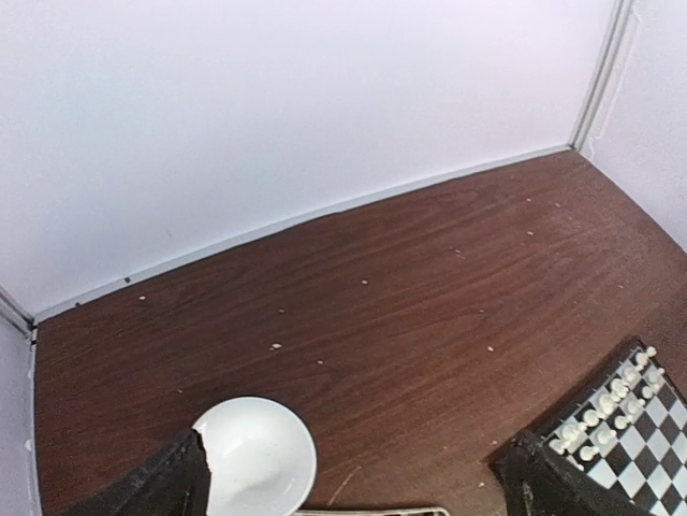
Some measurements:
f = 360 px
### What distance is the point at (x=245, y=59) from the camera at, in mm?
356

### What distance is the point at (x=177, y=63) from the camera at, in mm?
323

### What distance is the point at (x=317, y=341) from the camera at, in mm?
413

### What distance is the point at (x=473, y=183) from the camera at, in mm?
604

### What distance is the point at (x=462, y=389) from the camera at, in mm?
373

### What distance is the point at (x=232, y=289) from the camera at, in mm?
460

